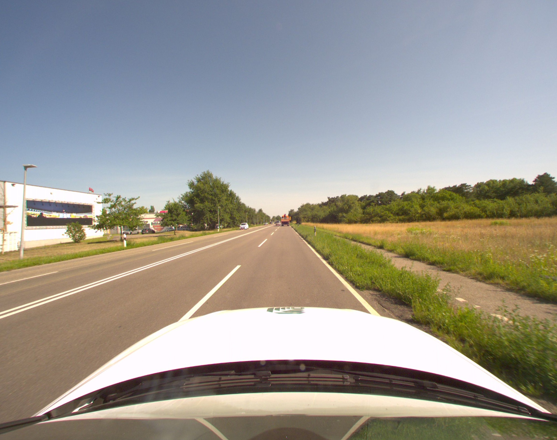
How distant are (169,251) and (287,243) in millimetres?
7316

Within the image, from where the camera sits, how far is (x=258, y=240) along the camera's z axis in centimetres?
1881

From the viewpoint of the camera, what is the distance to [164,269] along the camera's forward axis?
297 inches

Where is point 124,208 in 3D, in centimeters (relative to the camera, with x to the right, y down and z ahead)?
(-2004, -142, 3032)

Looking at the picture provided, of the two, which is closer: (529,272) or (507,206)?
(529,272)

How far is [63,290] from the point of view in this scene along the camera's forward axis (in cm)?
548

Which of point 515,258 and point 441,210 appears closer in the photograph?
point 515,258

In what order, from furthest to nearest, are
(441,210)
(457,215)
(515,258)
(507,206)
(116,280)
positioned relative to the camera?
(441,210) > (457,215) > (507,206) > (515,258) > (116,280)

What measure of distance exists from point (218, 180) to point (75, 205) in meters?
31.5

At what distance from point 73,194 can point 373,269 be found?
53.5m

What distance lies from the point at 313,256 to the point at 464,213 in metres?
55.2

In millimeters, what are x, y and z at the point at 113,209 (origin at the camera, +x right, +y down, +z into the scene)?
(-20588, -1293, 29084)

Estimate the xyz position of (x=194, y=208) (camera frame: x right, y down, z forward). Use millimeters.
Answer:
(-21817, -2955, 60154)

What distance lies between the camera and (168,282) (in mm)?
6027

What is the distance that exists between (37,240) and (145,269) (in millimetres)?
42746

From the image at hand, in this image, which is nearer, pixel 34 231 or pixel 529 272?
pixel 529 272

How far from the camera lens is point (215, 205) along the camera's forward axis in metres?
59.9

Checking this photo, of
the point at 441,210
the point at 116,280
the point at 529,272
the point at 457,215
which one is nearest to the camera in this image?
the point at 529,272

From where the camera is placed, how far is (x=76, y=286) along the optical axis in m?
5.85

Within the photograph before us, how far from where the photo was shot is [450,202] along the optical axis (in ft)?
170

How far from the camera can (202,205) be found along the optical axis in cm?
5799

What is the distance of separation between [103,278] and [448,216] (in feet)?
203

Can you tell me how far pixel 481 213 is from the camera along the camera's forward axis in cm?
4631
